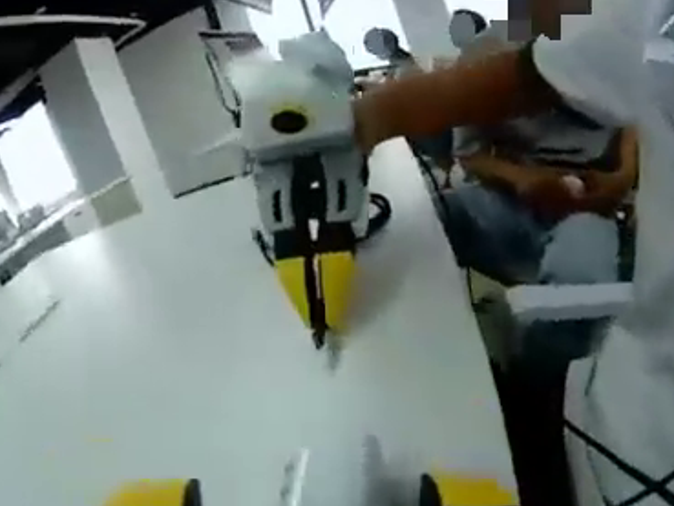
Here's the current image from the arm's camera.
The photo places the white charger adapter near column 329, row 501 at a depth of 0.11 m.
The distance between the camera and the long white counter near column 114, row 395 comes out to 0.26 m.
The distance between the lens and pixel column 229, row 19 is 4.32 m.
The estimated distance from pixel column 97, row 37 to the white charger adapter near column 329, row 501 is 5.65 m.
